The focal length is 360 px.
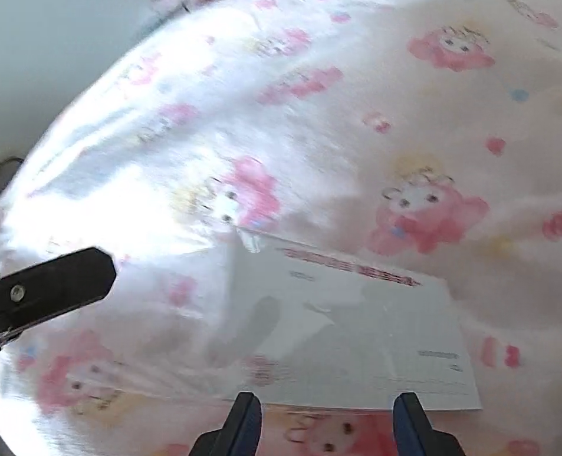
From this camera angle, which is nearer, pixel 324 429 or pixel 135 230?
pixel 324 429

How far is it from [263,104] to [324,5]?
0.292 meters

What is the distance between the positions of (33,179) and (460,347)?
0.606m

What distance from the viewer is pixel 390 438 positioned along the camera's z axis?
0.171 m

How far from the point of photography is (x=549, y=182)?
0.219 metres

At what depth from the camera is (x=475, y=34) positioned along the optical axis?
0.322 meters

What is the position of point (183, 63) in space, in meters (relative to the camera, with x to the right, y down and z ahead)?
(-0.146, -0.247, 0.487)

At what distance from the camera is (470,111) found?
0.281m

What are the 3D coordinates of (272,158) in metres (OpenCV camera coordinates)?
(-0.008, -0.062, 0.320)

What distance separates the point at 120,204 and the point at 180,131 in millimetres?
104

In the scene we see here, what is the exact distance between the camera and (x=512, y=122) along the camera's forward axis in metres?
0.260

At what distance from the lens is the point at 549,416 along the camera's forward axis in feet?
0.450

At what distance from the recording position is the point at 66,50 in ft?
5.059

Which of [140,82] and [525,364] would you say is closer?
[525,364]

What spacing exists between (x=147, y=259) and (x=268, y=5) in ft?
1.479

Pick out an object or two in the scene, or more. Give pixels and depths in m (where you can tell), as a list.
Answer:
- pink cartoon blanket (390,81): 0.330 m
- white envelope (378,340)

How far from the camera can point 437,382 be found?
150 mm

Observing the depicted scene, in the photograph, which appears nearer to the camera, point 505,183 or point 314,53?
point 505,183
